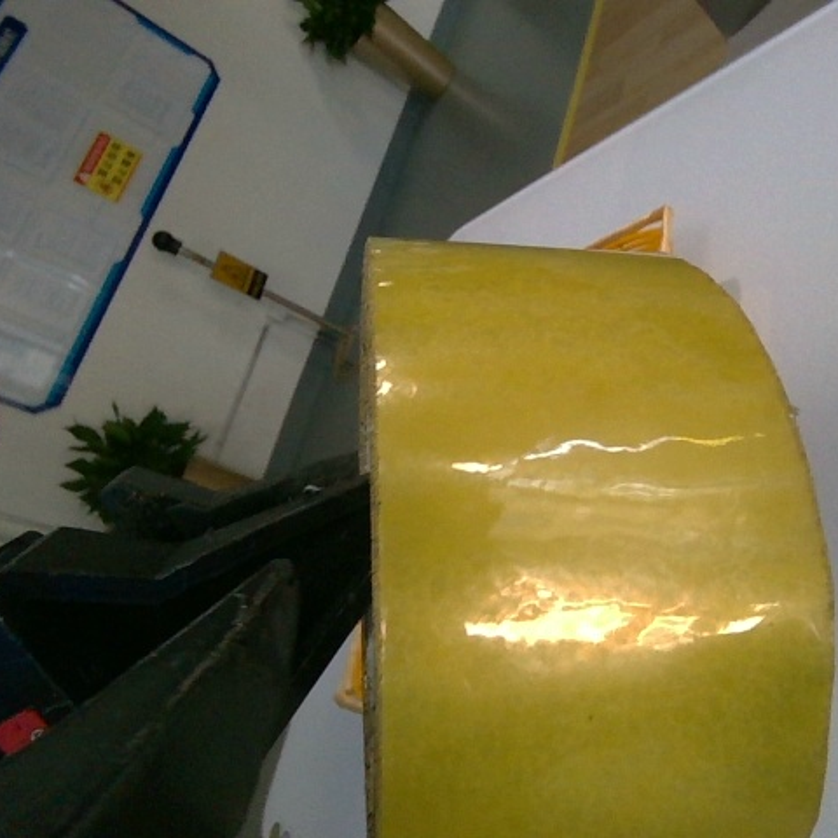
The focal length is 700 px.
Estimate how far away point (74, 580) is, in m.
0.124
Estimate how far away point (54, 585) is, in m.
0.123
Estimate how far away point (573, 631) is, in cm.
7.8
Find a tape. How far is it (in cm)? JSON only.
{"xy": [573, 542], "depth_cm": 8.2}
